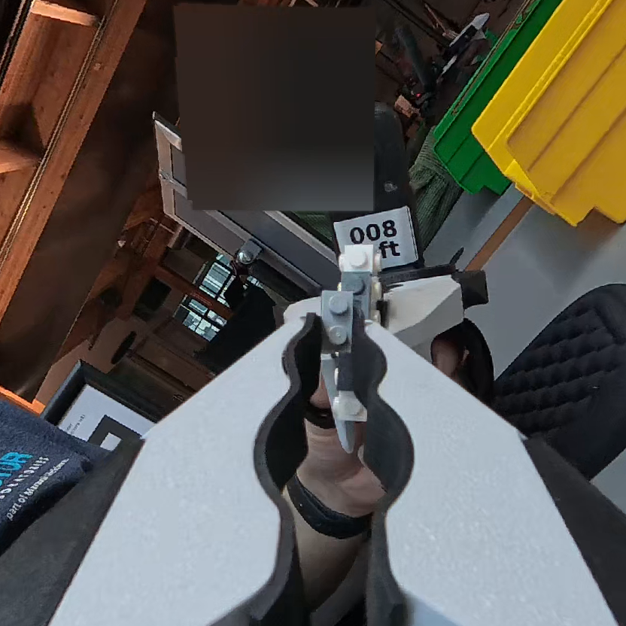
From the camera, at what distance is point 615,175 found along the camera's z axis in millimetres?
396

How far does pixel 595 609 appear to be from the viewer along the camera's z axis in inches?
2.54

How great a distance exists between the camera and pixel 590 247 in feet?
1.43

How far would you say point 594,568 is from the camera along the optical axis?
70 mm

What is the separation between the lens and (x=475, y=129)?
0.59 metres

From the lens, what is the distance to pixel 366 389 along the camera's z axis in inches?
4.98

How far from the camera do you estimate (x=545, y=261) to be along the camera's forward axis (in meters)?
0.50
